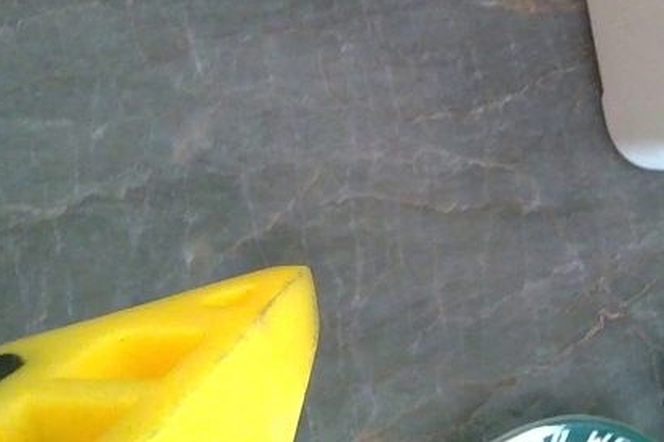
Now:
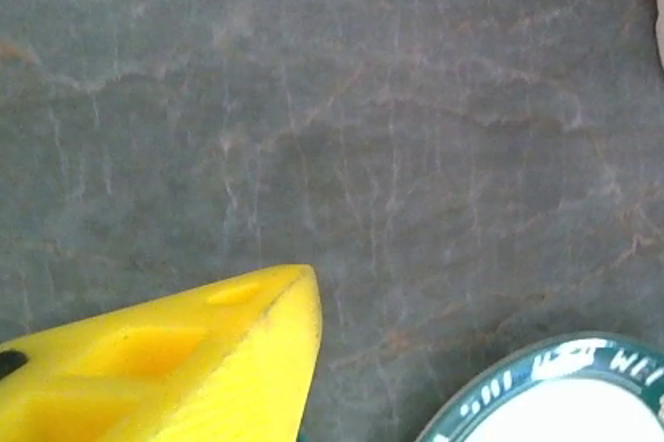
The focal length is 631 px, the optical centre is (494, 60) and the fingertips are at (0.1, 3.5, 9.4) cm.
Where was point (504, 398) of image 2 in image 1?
out of view
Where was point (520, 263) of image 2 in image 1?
[489, 349]
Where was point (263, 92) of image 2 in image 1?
[224, 201]
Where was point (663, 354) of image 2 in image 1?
[638, 431]
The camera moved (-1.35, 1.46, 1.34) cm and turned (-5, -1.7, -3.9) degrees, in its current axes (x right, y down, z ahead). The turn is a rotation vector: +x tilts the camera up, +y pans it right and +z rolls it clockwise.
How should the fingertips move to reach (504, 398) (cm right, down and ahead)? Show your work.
Match in image 1: out of view, so can't triangulate
Depth ≈ 26.3 cm
Right of the camera = (x − centre x) × depth ÷ focal length = (504 − 494) × 26.3 ÷ 631 = 0.4 cm
Down from the camera = (y − centre y) × depth ÷ focal length = (398 − 60) × 26.3 ÷ 631 = 14.1 cm
Offset = (right, down, depth) − fingertips = (0.4, 14.1, 26.3) − (0.1, 3.5, 9.4) = (0.3, 10.6, 16.9) cm
Between the fingers? no
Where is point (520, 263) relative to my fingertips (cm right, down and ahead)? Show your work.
Match in image 1: (489, 349)
Lens distortion: small
With the camera's turn undone = (489, 349) rotated by (5, 1.7, 3.9) degrees = (490, 284)
Disparity in x = 490 − 520 = -30 px
Pixels from centre = 490 − 494 = -4 px
Depth = (focal length × move right − pixels from centre × move ahead) ÷ disparity = (631 × (-1.35) − (-4) × 1.34) ÷ (-30) = (-851.85 − (-5.36)) ÷ (-30) = -846.49 ÷ (-30) = 28.2 cm
Right of the camera = (x − centre x) × depth ÷ focal length = (520 − 494) × 28.2 ÷ 631 = 1.2 cm
Down from the camera = (y − centre y) × depth ÷ focal length = (263 − 60) × 28.2 ÷ 631 = 9.1 cm
Offset = (right, down, depth) − fingertips = (1.2, 9.1, 28.2) − (0.1, 3.5, 9.4) = (1.1, 5.6, 18.8) cm
Between the fingers? no
